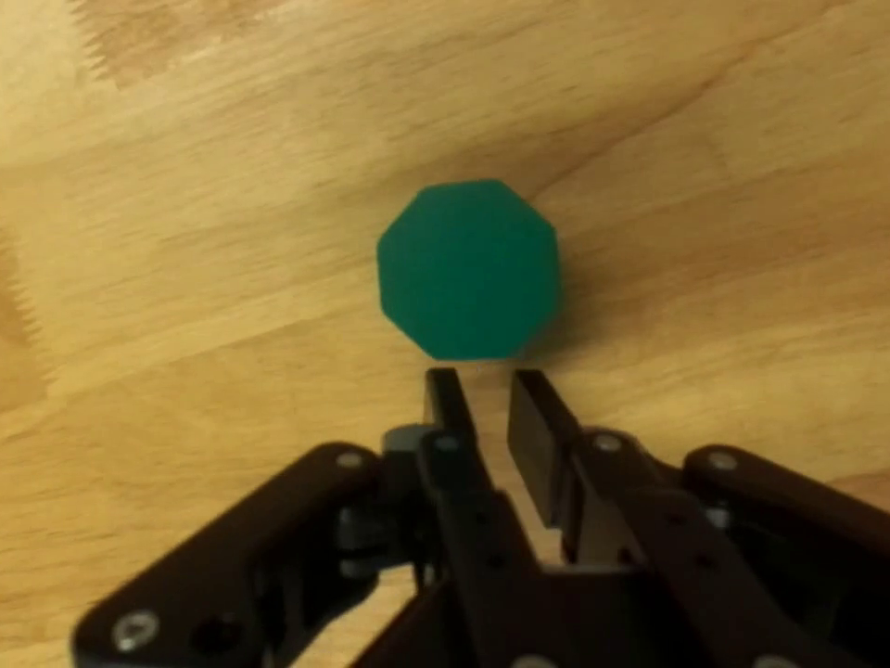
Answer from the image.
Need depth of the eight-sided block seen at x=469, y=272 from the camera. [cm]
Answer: About 14.1 cm.
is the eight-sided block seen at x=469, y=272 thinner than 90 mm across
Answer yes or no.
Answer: Yes.
